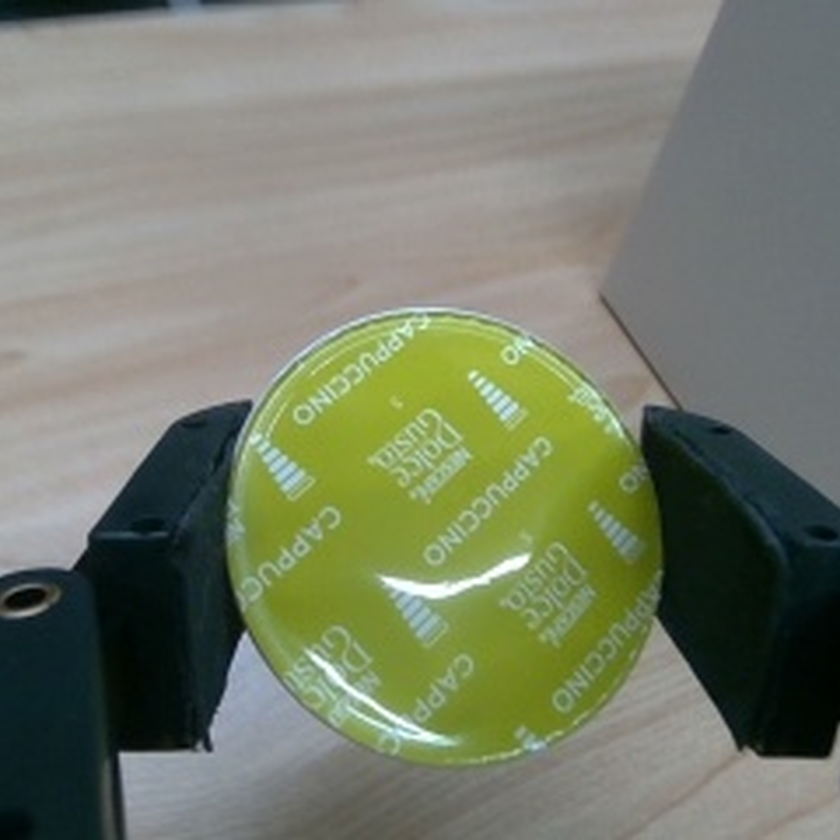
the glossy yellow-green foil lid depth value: 3.0in
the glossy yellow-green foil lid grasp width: 1.8in
